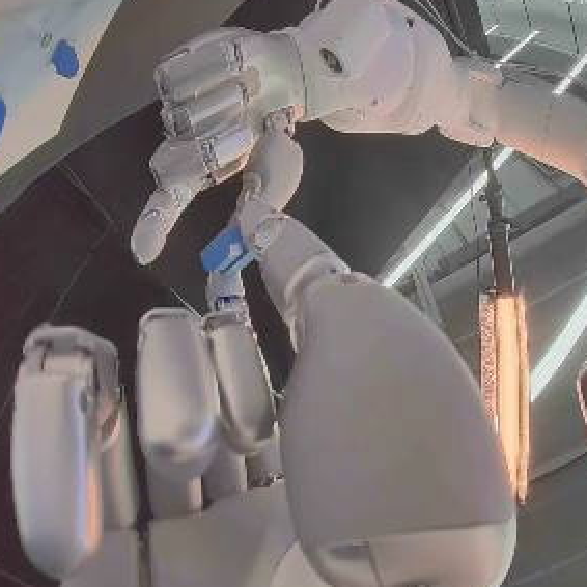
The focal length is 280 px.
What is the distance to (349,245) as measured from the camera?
122.9 centimetres

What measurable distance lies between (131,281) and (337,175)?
0.81 meters

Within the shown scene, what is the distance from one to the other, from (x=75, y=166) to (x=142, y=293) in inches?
15.55

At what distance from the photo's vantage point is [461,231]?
115.49 inches

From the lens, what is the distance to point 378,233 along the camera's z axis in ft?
4.11

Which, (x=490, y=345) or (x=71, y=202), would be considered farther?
(x=71, y=202)

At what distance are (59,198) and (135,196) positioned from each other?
0.24 m

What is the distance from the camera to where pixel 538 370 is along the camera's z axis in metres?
1.18

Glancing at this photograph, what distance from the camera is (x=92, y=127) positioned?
0.35 meters

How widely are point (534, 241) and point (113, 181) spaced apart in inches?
138.41

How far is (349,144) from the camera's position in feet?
3.36

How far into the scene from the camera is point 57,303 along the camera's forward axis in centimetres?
59.4

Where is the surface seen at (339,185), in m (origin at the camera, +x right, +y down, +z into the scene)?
(0.182, -0.348, 1.090)

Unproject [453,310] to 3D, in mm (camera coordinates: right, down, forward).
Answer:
(1741, 124, 2765)

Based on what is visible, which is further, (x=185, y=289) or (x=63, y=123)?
(x=185, y=289)

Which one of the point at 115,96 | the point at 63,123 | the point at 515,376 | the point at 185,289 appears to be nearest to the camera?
the point at 63,123

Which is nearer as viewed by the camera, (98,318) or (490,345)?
(490,345)

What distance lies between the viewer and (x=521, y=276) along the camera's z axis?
231.5 centimetres

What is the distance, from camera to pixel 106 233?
76.8 cm

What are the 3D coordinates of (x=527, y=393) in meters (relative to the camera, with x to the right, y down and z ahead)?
(0.501, 0.161, 0.457)

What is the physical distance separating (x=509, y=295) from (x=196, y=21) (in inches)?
30.33

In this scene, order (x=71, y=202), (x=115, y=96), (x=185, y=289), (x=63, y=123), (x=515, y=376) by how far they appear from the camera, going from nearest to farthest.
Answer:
(x=63, y=123)
(x=115, y=96)
(x=515, y=376)
(x=71, y=202)
(x=185, y=289)

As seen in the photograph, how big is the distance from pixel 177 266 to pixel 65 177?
1.454ft
